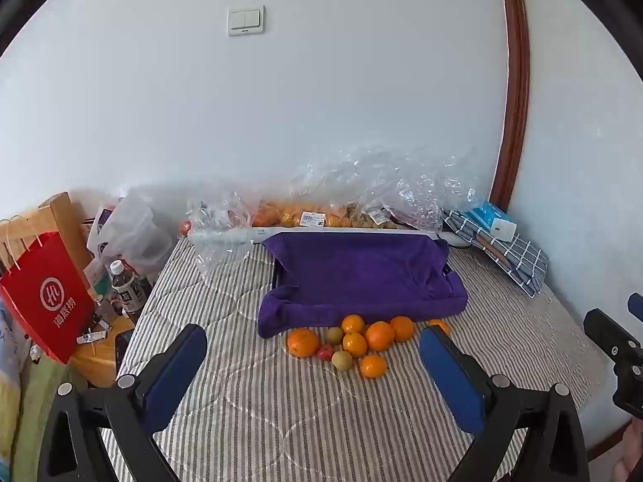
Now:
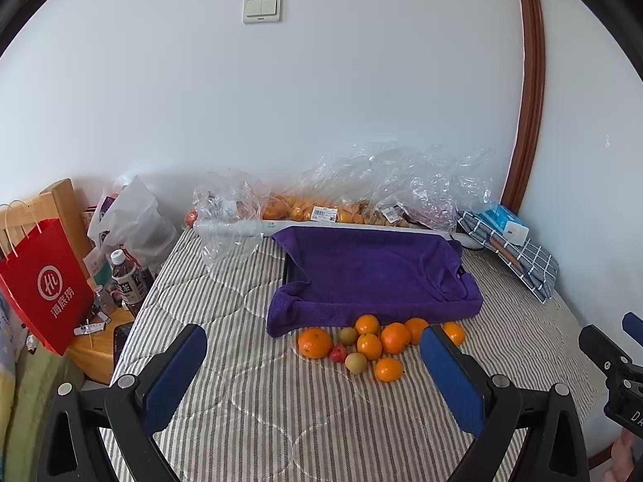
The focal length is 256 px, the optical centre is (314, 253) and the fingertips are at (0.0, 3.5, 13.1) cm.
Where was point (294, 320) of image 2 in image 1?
[284, 322]
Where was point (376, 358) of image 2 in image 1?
[361, 356]
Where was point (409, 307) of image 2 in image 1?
[396, 306]
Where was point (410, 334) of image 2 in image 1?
[394, 332]
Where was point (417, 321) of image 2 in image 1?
[402, 320]
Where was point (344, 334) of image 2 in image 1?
[331, 333]
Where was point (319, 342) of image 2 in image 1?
[307, 342]
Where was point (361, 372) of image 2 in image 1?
[348, 368]
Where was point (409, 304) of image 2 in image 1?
[395, 304]
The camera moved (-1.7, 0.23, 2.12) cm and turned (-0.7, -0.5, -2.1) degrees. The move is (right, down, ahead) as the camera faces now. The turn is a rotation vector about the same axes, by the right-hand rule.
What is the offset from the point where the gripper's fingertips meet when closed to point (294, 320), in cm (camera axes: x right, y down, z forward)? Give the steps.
Match in image 1: (284, 322)
Lens distortion: too large to triangulate
Depth ~ 34.2 cm
Right of the camera ~ -2.7 cm
Down from the camera ~ 9.2 cm
Offset = (right, down, depth) - fingertips = (-2.7, 9.2, 34.2) - (0.0, 3.5, 13.1) = (-2.7, 5.7, 21.1) cm
If I closed now, would that point be between the fingertips? no
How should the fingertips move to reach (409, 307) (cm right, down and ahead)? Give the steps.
Match in image 1: (396, 306)
Lens distortion: too large to triangulate
Depth ~ 34.1 cm
Right of the camera ~ 13.6 cm
Down from the camera ~ 7.7 cm
Offset = (right, down, depth) - fingertips = (13.6, 7.7, 34.1) - (0.0, 3.5, 13.1) = (13.6, 4.2, 21.0) cm
If I closed now, would that point be between the fingertips? no
